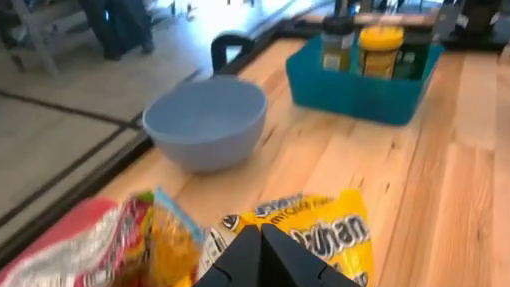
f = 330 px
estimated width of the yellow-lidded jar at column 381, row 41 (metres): 0.044
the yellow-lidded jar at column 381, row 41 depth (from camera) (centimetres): 37.5
